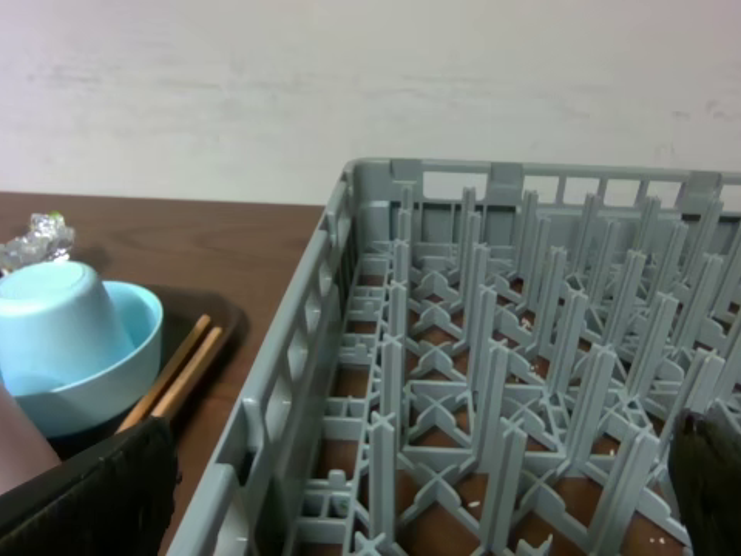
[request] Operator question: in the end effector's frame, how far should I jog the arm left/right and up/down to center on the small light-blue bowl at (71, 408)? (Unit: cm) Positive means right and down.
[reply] (-19.3, 11.3)
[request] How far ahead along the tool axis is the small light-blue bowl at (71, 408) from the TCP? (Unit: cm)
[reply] 15.0
